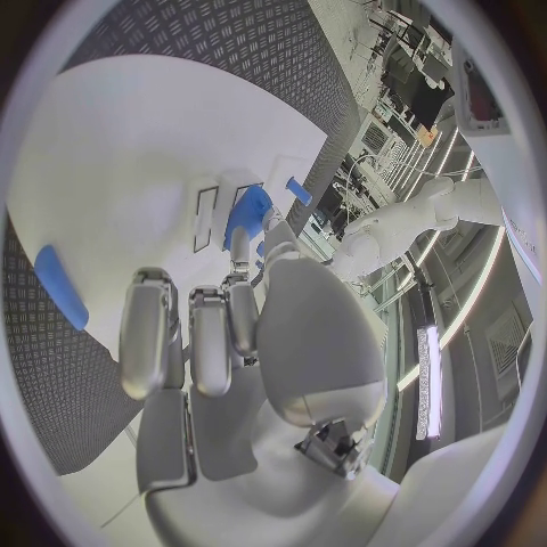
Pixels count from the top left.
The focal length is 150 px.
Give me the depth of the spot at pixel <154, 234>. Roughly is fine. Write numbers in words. ten centimetres
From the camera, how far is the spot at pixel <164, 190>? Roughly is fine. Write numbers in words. nine centimetres
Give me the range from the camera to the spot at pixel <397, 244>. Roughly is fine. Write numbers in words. twenty-eight centimetres
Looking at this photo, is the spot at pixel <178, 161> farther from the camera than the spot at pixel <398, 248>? nope
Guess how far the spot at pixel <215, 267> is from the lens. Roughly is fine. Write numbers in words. twenty-two centimetres
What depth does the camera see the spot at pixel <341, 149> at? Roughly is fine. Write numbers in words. forty centimetres
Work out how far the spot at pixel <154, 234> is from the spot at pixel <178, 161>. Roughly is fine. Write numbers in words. five centimetres
